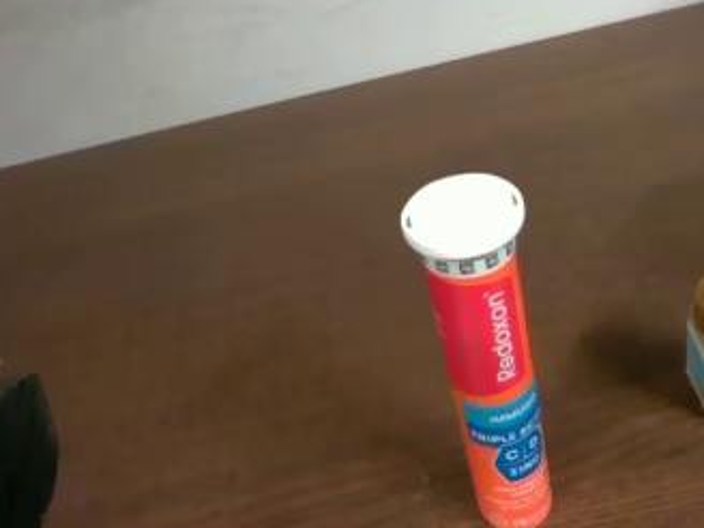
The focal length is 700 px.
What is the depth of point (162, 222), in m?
0.488
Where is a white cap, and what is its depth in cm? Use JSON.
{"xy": [464, 213], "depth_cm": 18.1}
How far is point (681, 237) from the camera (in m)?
0.365
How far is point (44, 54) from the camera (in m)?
0.581
